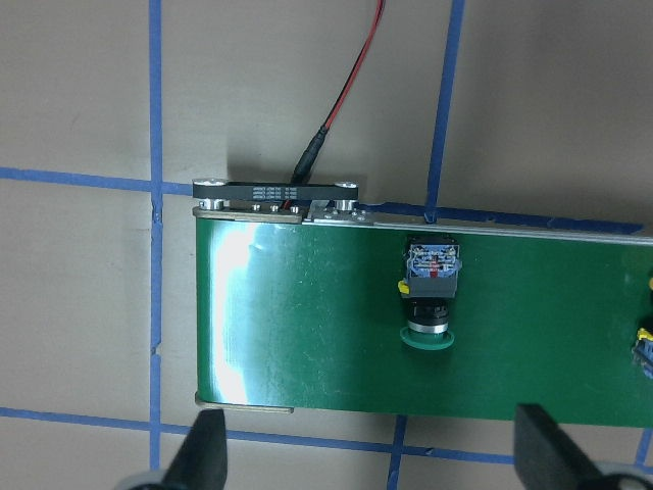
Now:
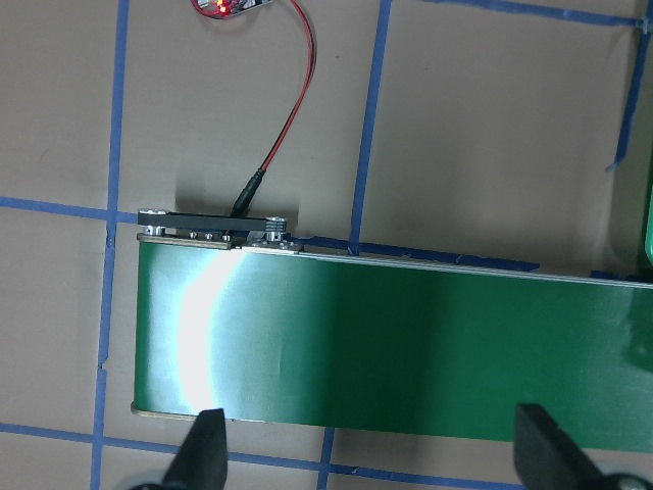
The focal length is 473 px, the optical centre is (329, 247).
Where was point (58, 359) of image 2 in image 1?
[108, 345]
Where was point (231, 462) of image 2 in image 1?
[295, 448]
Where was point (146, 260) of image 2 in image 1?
[204, 238]
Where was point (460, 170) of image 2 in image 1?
[555, 120]
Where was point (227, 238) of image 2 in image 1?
[295, 210]
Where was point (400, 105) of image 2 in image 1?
[486, 44]
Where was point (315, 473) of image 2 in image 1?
[388, 455]
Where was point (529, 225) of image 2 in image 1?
[633, 181]
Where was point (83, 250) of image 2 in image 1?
[127, 226]
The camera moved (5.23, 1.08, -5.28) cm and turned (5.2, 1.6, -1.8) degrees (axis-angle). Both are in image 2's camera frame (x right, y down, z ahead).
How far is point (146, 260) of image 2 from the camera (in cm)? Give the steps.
In image 1: (204, 238)
Lens distortion: small
Without the rotation = (204, 238) rotated by (-5.2, -1.6, 1.8) degrees = (189, 277)
Shift in x = 189 - 146 = 43 px
Pixels from centre = 189 - 329 = -140 px
Depth = (focal length * move right - pixels from centre * move ahead) / shift = (473 * 5.23 - (-140) * (-5.28)) / 43 = (2473.79 - 739.2) / 43 = 1734.59 / 43 = 40.3 cm
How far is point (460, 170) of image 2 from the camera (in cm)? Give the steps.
In image 1: (555, 120)
Lens distortion: small
Without the rotation = (555, 120) rotated by (-5.2, -1.6, 1.8) degrees = (538, 173)
Shift in x = 538 - 460 = 78 px
Pixels from centre = 538 - 329 = 209 px
Depth = (focal length * move right - pixels from centre * move ahead) / shift = (473 * 5.23 - 209 * (-5.28)) / 78 = (2473.79 - (-1103.52)) / 78 = 3577.31 / 78 = 45.9 cm
